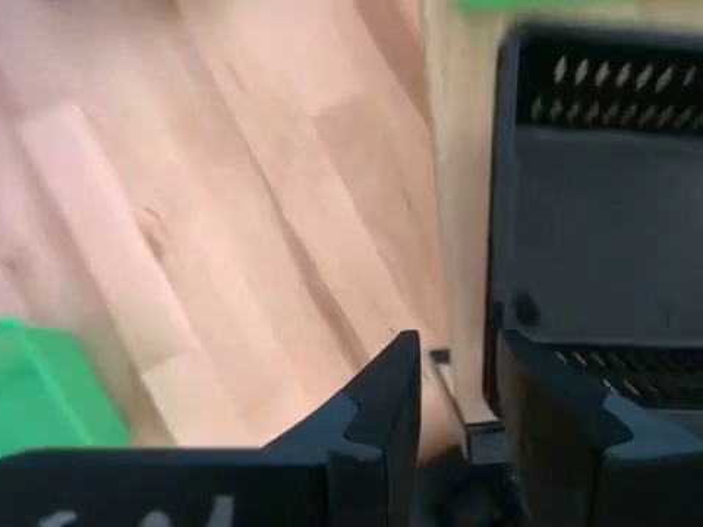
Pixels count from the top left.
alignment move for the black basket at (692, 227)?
Translate 0.104 meters right and 0.002 meters up.
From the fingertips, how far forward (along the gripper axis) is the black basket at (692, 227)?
The black basket at (692, 227) is 0.096 meters ahead.
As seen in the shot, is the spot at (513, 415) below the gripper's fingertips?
Yes.
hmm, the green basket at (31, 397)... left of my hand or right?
Confirmed: left.
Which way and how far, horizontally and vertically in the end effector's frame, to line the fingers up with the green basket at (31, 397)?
Move the gripper 0.275 meters left and 0.139 meters down.
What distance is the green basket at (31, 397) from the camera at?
It's roughly 0.317 meters from the lens.
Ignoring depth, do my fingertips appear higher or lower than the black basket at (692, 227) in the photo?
In the photo, the fingertips appear lower than the black basket at (692, 227).
